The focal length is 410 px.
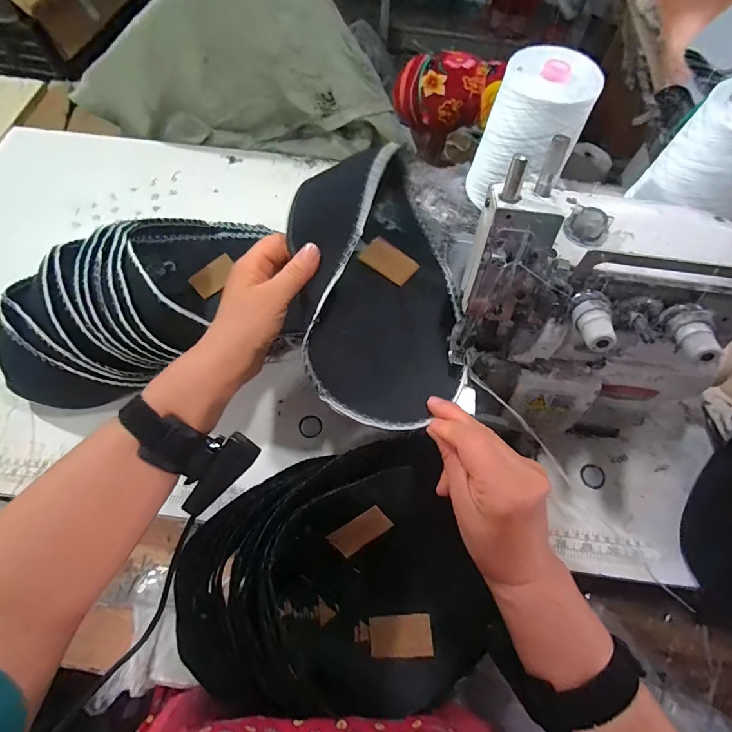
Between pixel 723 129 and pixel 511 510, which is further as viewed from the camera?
pixel 723 129

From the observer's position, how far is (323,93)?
562mm

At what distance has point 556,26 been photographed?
4.885 feet

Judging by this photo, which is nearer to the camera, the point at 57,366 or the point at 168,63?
the point at 57,366

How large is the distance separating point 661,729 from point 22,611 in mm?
411

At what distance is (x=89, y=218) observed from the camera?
1.863ft

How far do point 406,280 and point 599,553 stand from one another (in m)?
0.328

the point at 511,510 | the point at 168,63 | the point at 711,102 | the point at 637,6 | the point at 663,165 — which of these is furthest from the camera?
the point at 637,6

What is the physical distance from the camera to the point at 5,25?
5.204ft

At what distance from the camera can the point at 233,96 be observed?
23.15 inches

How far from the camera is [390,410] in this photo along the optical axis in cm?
33.6

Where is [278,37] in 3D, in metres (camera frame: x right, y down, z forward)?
(-0.110, -0.409, 0.507)

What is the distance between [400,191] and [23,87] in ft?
2.344

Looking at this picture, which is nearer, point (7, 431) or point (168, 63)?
point (7, 431)

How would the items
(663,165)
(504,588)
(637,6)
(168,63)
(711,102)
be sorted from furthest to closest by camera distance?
(637,6) > (168,63) > (663,165) > (711,102) > (504,588)

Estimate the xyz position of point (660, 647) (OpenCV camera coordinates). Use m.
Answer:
(0.296, 0.283, 0.408)

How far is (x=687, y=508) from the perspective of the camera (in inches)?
16.41

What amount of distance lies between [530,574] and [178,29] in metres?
0.727

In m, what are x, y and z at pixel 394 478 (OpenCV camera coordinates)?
(0.025, 0.100, 0.362)

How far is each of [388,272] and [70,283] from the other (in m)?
0.309

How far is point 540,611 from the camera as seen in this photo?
0.929 ft

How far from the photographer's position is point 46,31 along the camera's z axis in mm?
1671
